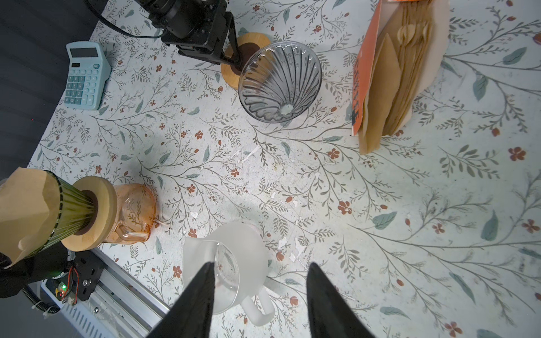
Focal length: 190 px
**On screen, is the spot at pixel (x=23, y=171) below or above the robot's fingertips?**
In the image, the spot at pixel (x=23, y=171) is above the robot's fingertips.

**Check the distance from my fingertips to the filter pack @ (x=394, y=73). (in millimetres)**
Distance is 226 mm.

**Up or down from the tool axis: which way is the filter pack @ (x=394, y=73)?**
Move the gripper up.

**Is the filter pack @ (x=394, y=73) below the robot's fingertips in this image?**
No.

